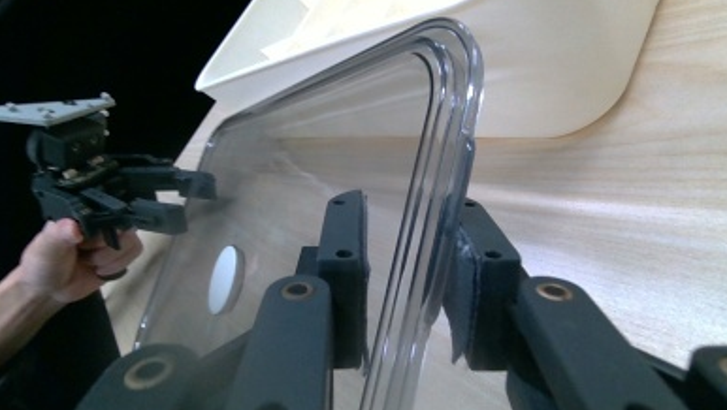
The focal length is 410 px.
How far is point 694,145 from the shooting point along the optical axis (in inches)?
5.01

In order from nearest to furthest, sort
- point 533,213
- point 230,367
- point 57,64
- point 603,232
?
point 230,367 < point 603,232 < point 533,213 < point 57,64

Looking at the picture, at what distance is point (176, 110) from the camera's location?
44.41 inches

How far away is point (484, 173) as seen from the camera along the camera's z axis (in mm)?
178

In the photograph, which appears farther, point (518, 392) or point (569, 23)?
point (569, 23)

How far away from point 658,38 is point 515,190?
0.08m

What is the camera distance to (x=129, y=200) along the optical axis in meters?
0.36

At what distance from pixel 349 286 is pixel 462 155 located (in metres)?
0.04

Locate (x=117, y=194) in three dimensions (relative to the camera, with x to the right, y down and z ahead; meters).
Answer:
(-0.212, -0.009, 0.351)

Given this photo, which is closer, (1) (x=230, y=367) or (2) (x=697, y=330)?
(1) (x=230, y=367)

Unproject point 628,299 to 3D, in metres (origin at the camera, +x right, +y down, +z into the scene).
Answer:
(0.077, 0.028, 0.118)

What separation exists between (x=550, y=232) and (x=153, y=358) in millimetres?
129

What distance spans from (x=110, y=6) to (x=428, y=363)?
1269 mm

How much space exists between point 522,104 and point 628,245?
5.9 centimetres

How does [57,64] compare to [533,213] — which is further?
[57,64]

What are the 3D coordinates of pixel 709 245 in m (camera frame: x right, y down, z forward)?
(0.095, 0.011, 0.112)

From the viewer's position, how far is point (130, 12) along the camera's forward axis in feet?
3.50

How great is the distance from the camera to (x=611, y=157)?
5.66 inches

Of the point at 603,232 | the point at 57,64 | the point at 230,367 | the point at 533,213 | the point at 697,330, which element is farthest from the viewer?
the point at 57,64

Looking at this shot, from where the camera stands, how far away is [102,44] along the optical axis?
1.05 meters

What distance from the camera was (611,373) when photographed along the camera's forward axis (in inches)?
2.18

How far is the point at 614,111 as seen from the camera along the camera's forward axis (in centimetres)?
15.2

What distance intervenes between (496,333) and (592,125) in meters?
0.11
